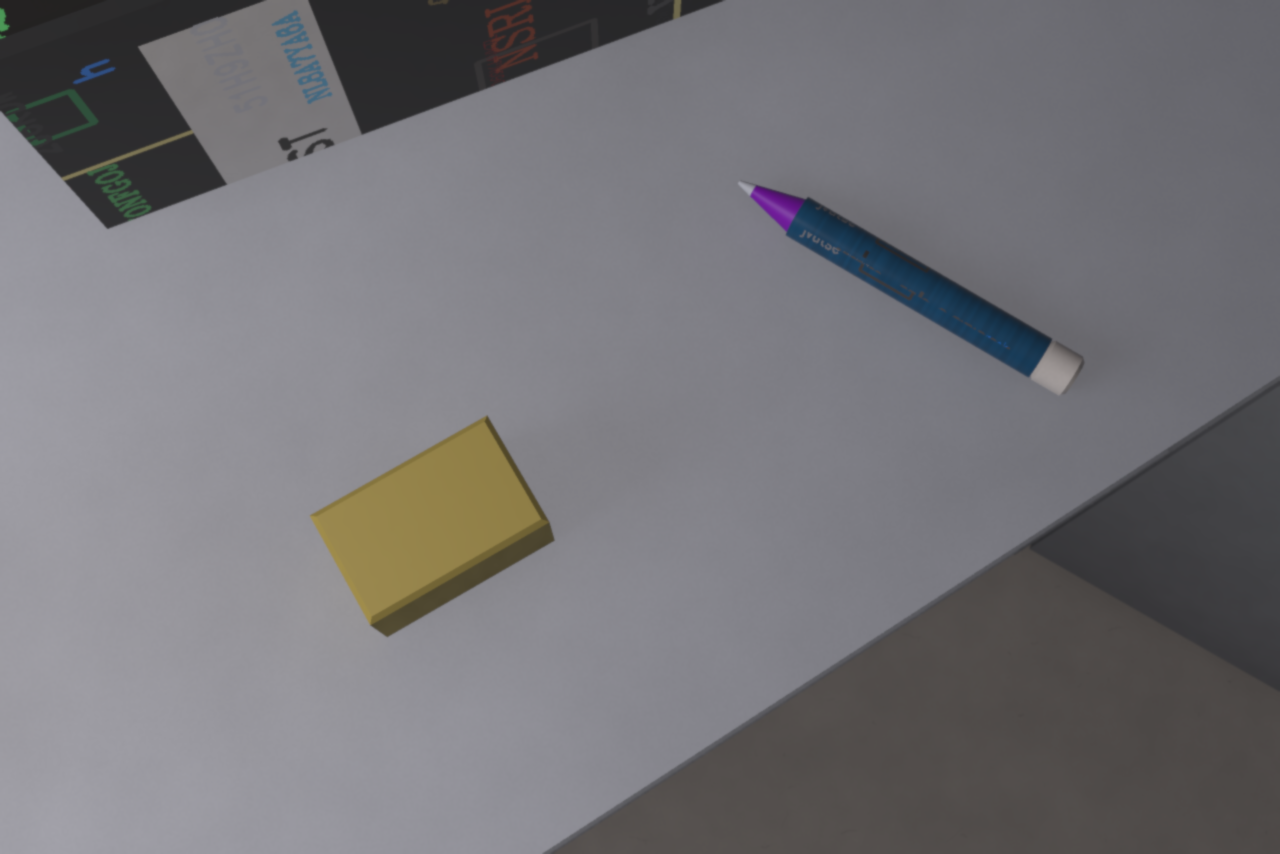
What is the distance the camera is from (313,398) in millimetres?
411

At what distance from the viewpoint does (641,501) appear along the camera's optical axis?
1.333ft

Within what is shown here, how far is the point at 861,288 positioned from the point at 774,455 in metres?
0.047

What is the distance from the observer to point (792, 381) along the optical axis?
16.25 inches

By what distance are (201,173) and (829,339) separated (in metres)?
0.155

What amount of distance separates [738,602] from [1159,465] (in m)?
0.378

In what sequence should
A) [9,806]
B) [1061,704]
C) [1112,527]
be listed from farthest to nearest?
[1061,704], [1112,527], [9,806]

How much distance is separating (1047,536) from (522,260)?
22.19 inches

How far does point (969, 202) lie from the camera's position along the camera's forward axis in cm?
42.3

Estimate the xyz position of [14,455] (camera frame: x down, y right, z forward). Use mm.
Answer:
(7, -148, 408)

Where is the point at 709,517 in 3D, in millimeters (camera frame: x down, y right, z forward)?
(21, 16, 405)

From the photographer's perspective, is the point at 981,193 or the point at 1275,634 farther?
the point at 1275,634

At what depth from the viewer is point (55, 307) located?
41.6 centimetres

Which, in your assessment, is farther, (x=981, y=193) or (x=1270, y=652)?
(x=1270, y=652)

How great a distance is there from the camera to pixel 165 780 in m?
0.392

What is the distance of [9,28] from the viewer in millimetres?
323

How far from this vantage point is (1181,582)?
858 mm

